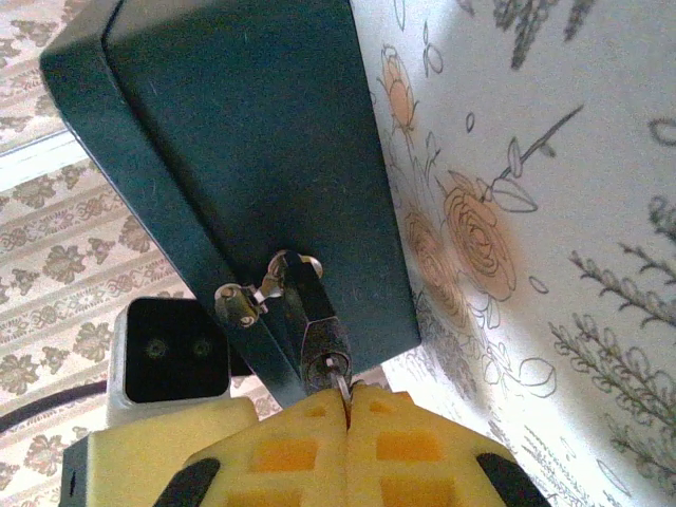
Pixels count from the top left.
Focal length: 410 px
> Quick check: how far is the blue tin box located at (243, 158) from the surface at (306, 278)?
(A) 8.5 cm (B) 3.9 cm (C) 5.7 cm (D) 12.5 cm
B
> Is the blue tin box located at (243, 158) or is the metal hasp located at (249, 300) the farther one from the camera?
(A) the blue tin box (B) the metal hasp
B
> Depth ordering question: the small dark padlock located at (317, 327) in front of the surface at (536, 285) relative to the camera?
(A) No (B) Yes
A
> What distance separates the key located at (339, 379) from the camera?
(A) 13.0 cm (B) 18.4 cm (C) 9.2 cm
C
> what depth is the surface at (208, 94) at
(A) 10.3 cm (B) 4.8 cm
A
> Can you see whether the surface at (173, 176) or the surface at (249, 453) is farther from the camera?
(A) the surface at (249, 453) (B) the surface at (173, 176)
B
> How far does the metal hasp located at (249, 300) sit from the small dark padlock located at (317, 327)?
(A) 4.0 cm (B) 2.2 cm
A
